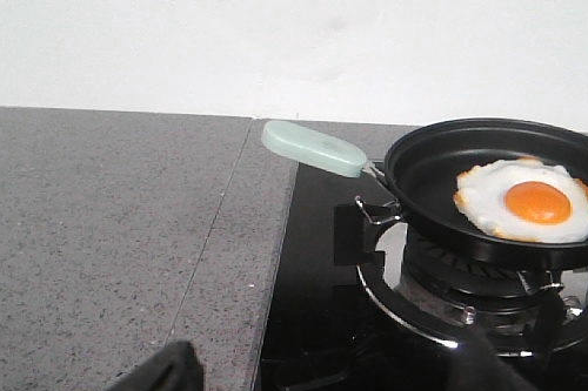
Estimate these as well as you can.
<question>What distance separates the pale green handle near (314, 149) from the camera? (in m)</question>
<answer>approx. 0.346 metres</answer>
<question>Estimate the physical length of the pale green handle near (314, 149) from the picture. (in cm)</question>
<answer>approx. 6.8 centimetres</answer>
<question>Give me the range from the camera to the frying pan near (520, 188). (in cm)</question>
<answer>approx. 36.9 centimetres</answer>
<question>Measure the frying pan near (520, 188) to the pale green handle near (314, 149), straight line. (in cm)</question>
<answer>approx. 13.4 centimetres</answer>
